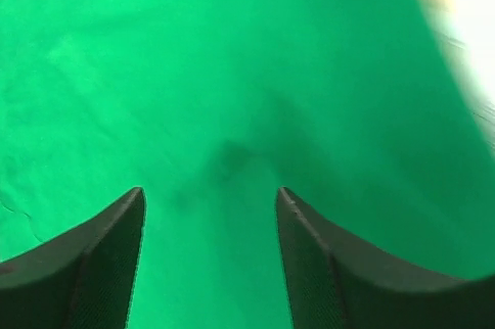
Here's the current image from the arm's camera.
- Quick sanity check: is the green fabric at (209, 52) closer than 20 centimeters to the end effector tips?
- Yes
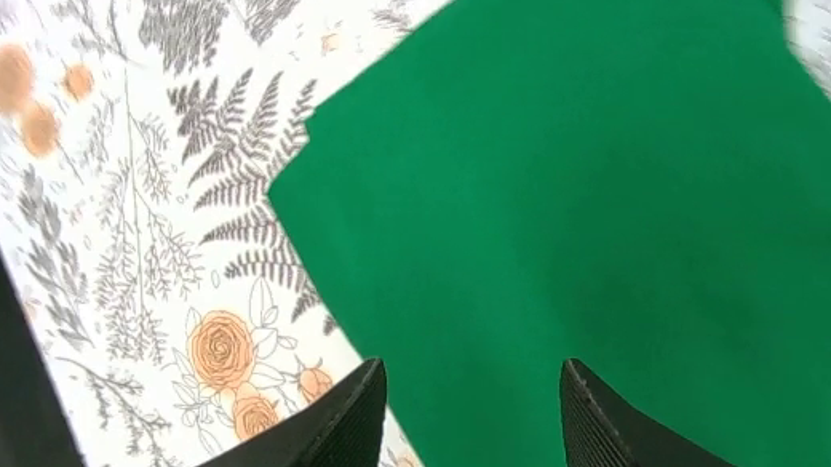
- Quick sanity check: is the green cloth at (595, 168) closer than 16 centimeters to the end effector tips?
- Yes
